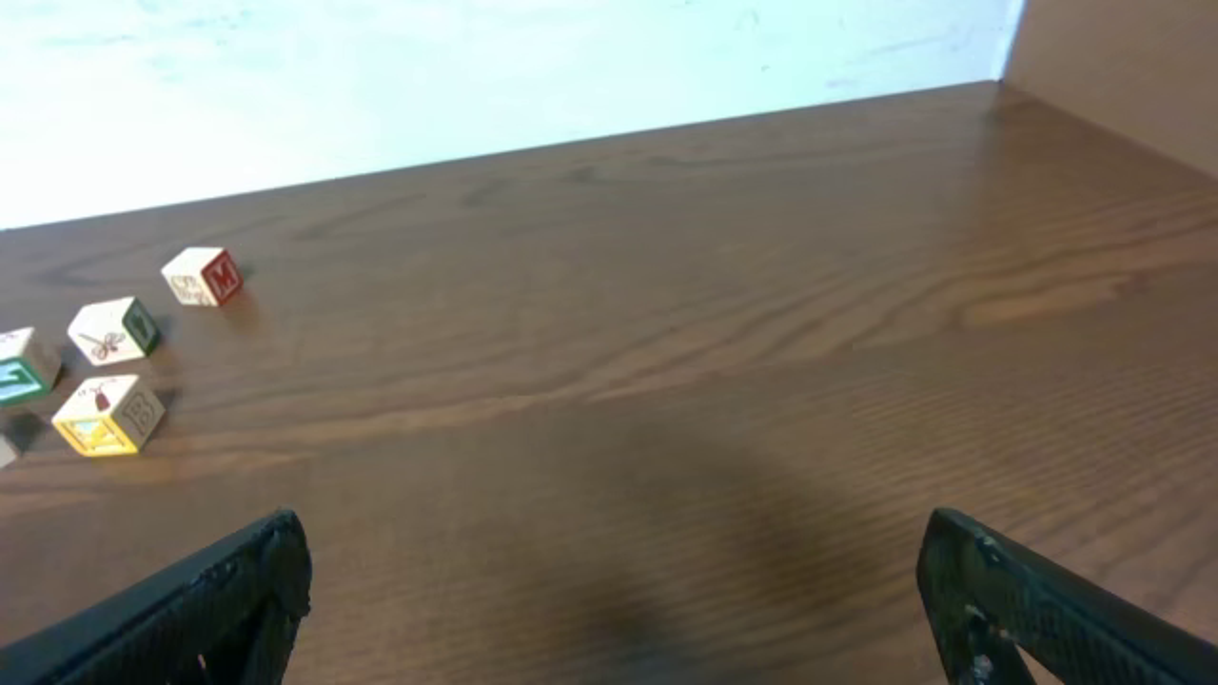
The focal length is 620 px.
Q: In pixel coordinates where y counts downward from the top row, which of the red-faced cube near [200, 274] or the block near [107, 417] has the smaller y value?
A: the red-faced cube
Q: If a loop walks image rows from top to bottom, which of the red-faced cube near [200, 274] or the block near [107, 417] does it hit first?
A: the red-faced cube
